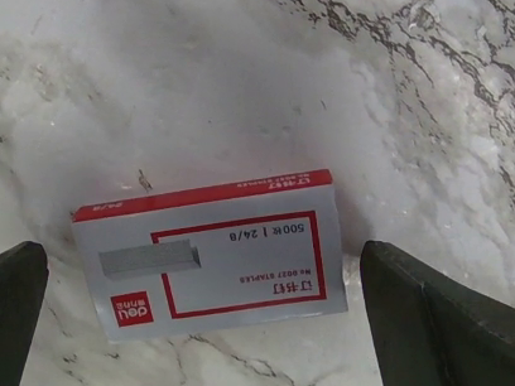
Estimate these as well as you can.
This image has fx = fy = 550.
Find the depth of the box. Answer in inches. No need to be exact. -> 6
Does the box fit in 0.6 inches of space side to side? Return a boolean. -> False
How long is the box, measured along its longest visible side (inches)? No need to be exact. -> 3
